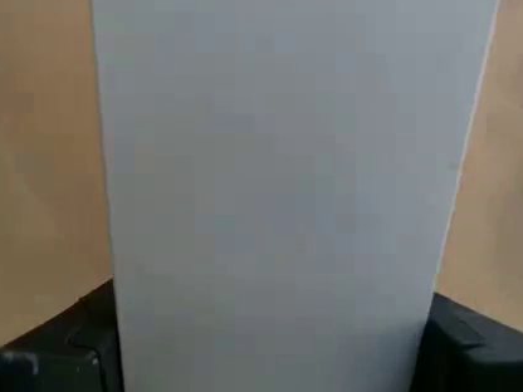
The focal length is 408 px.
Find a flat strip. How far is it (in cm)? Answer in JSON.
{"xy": [277, 224], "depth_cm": 5.8}
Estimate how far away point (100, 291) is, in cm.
7.8
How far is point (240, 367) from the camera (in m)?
0.07
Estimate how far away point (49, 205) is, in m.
0.12
